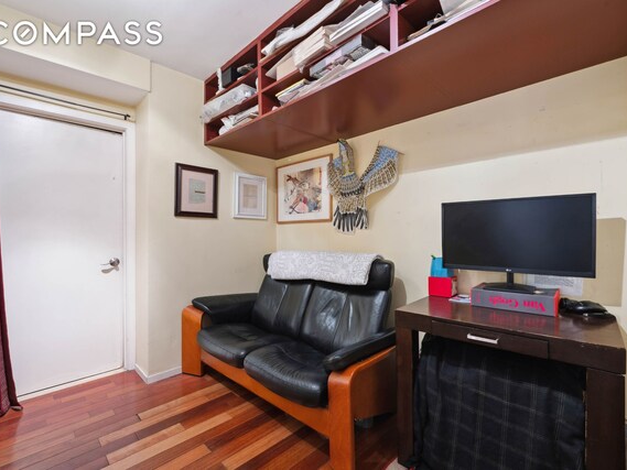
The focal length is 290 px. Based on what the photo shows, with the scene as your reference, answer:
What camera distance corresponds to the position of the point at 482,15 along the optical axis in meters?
1.09

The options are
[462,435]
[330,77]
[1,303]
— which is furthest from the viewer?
[1,303]

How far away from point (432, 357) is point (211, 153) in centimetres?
239

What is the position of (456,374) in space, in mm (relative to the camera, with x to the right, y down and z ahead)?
(643, 628, 1311)

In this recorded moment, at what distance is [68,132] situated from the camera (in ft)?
7.66

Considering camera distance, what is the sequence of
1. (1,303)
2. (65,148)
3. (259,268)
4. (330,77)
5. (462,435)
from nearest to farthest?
1. (462,435)
2. (330,77)
3. (1,303)
4. (65,148)
5. (259,268)

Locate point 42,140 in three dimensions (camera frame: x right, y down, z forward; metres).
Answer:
(-2.01, -0.70, 2.22)

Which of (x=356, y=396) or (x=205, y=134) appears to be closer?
(x=356, y=396)

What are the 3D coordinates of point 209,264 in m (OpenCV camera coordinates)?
(-0.94, 0.27, 2.69)

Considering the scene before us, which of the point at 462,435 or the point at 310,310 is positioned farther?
the point at 310,310

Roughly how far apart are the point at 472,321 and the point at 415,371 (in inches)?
16.4

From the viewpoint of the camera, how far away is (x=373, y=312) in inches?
75.0

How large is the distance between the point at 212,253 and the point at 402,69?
2.10 meters

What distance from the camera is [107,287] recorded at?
2518 mm

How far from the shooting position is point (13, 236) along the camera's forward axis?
2.12m

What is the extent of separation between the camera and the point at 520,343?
107 cm

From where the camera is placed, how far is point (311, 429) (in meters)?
1.74

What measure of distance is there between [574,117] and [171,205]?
2.71 metres

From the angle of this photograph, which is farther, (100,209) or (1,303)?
(100,209)

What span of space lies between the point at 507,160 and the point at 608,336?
1022 millimetres

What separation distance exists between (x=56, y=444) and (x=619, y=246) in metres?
3.08

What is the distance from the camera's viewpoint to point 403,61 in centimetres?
138

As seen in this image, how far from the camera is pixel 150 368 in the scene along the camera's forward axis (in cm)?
234
